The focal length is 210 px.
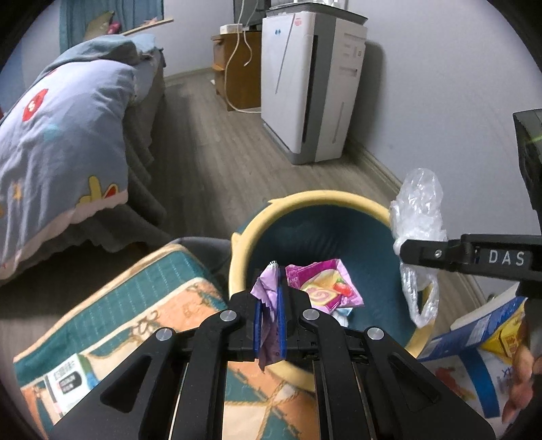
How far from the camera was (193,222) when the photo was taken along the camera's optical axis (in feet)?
1.916

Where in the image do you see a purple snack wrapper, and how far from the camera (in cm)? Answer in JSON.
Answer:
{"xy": [322, 288], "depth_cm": 14.6}

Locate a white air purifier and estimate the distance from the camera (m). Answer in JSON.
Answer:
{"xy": [312, 85], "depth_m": 0.525}

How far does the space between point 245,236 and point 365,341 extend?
18.8cm

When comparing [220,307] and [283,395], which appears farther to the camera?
[220,307]

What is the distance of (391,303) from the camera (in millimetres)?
277

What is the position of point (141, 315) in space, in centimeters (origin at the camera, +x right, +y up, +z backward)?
(-15.6, -11.0, -19.8)

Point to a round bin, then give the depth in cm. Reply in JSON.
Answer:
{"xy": [325, 197], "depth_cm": 28.6}

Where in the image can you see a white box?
(68, 379)

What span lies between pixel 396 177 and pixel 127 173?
0.770 meters

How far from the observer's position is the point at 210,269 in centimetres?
36.6

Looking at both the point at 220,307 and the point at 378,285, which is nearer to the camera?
the point at 220,307

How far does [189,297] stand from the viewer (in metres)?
0.217

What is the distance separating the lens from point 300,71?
1.625 ft

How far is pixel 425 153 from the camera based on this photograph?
48.3cm

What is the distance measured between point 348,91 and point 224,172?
1.741 ft

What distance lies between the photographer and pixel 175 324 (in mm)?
198

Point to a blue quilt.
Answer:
(61,135)

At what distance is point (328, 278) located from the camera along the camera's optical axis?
0.514 ft

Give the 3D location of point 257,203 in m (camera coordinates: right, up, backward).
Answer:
(-0.042, 0.064, -0.639)

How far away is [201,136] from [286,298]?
3.259 feet

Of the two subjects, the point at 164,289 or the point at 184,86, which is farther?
the point at 184,86
